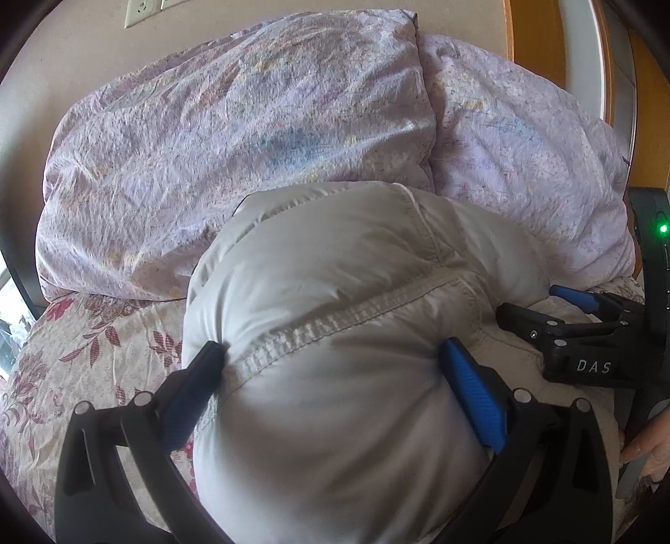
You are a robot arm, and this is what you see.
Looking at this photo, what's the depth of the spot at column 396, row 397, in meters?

0.090 meters.

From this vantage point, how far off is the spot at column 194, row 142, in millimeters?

207 millimeters.

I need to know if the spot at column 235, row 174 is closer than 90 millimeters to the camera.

No.

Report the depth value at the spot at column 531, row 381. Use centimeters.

10.2 centimeters.

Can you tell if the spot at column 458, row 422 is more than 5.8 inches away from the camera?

No.

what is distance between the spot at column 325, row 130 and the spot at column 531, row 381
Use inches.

9.6 inches.

